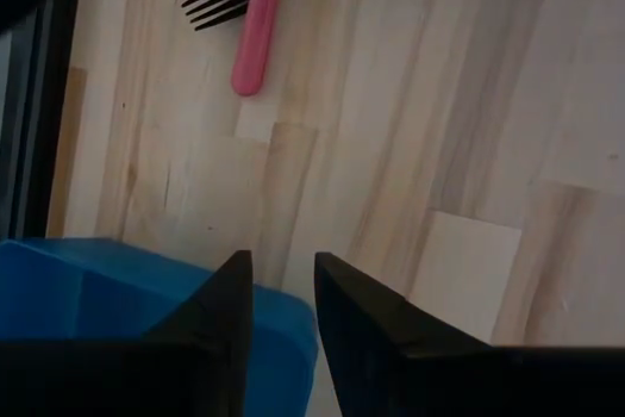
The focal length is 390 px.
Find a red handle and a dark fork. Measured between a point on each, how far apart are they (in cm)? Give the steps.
Red handle: pixel (250, 66), depth ≈ 21.8 cm
Dark fork: pixel (222, 7), depth ≈ 22.4 cm
Offset across the image ≈ 4.1 cm
Depth offset = 22.4 - 21.8 = 0.6 cm
Straight-line distance = √(offset across the image² + depth offset²) = √(4.1² + 0.6²) = 4.1 cm
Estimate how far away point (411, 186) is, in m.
0.205
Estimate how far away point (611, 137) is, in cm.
17.8
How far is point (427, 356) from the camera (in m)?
0.054
